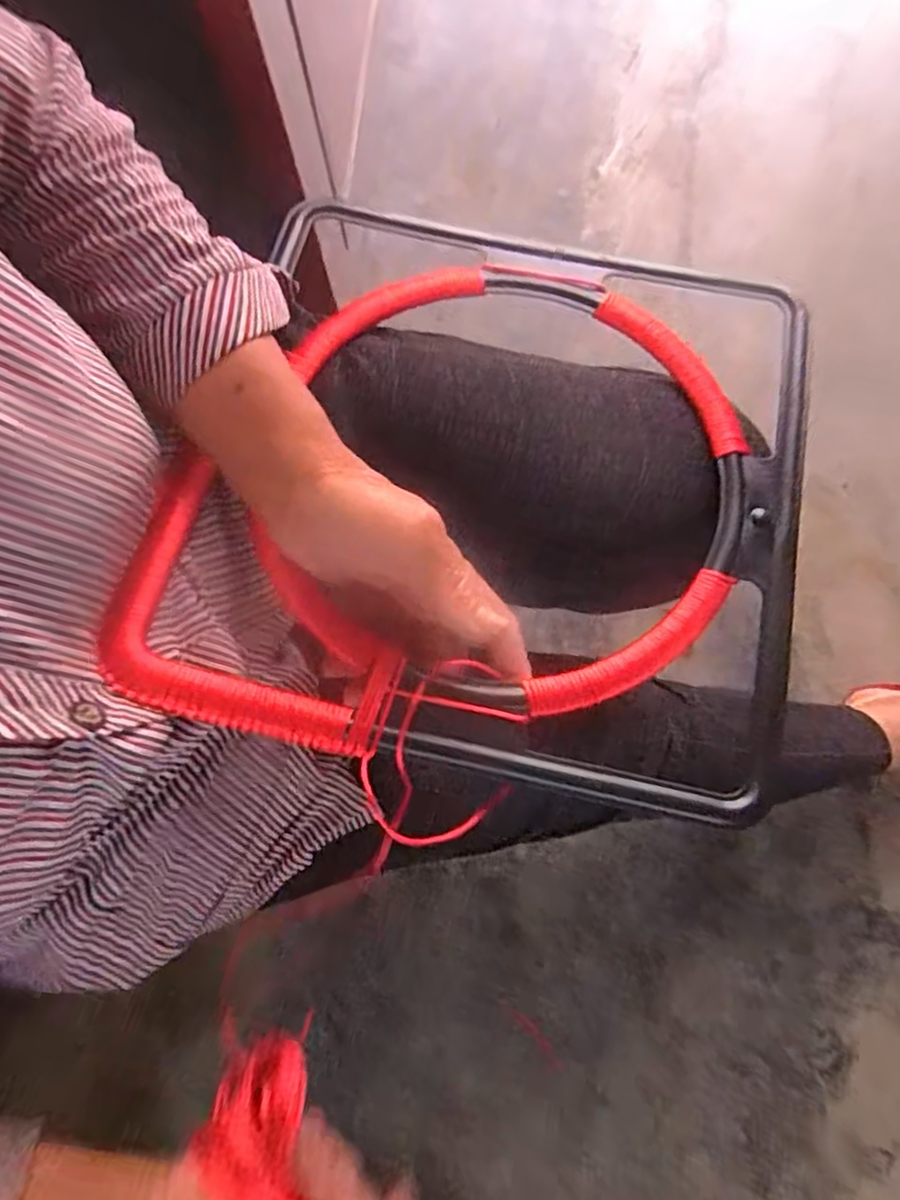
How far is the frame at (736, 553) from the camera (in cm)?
35.0
